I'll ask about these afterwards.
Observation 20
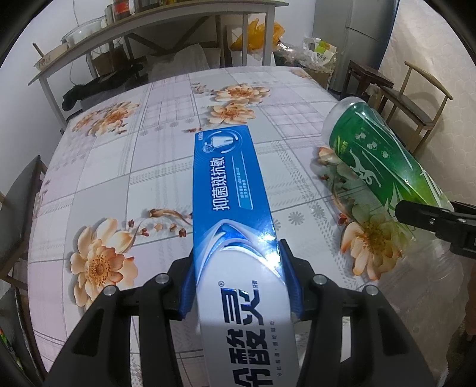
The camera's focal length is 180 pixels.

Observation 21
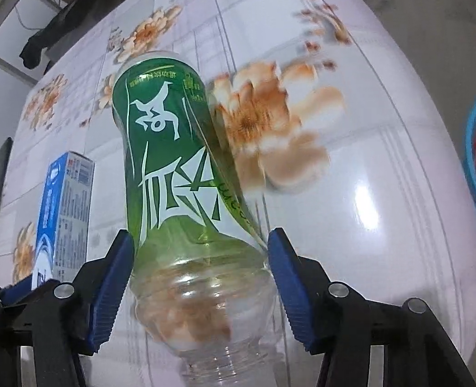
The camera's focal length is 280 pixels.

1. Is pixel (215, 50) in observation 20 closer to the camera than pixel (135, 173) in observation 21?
No.
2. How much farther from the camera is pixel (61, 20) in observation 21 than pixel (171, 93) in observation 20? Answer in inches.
17.2 in.
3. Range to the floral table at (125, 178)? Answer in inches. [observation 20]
7.8 in.
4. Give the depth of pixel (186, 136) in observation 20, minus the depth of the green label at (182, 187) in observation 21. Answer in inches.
4.8 in.
